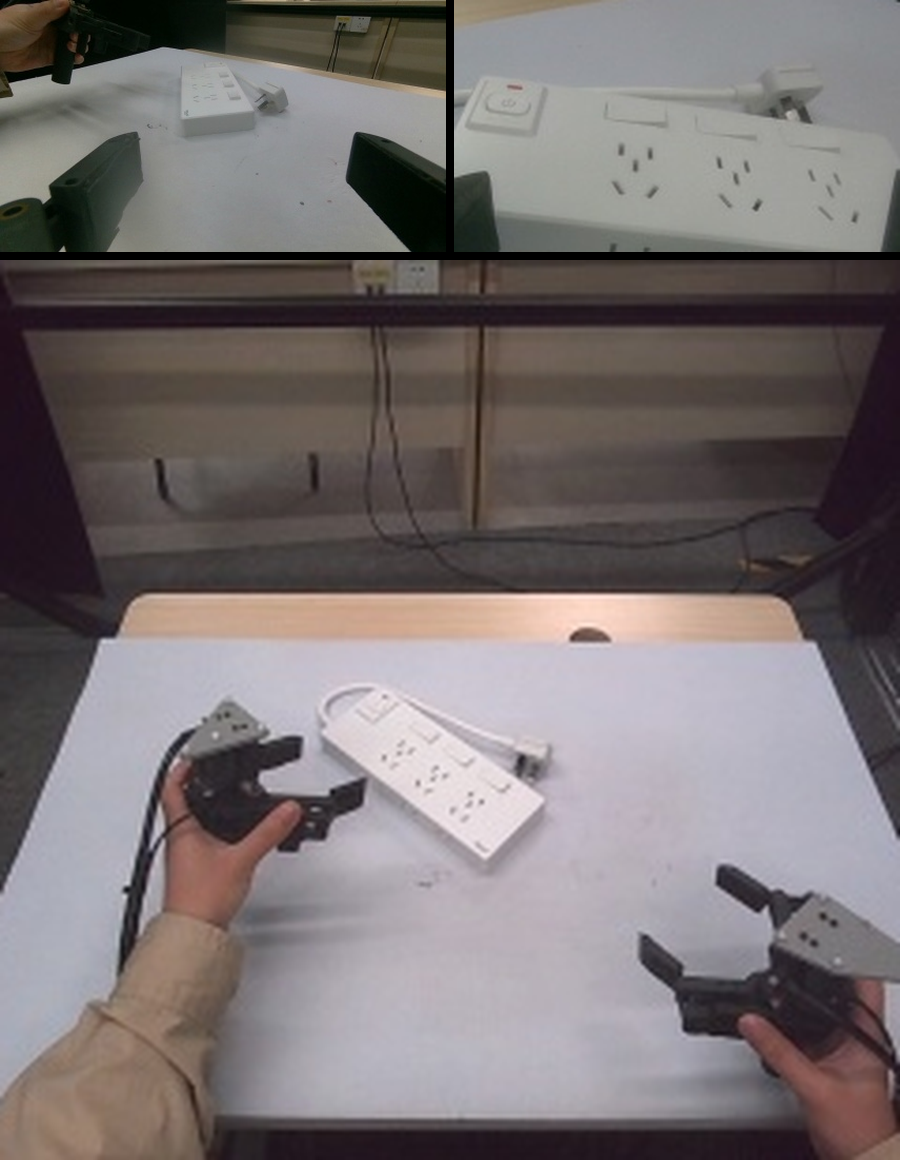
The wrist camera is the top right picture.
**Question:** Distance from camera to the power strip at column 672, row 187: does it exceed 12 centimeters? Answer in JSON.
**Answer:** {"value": true}

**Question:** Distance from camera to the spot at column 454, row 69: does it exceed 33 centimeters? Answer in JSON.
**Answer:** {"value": false}

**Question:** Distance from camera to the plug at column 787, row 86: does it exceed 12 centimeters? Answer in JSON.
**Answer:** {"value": true}

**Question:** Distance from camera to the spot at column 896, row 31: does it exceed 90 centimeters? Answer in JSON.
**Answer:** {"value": false}

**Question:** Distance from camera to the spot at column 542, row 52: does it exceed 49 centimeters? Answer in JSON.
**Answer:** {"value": false}

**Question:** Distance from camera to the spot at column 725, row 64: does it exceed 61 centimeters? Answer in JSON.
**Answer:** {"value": false}

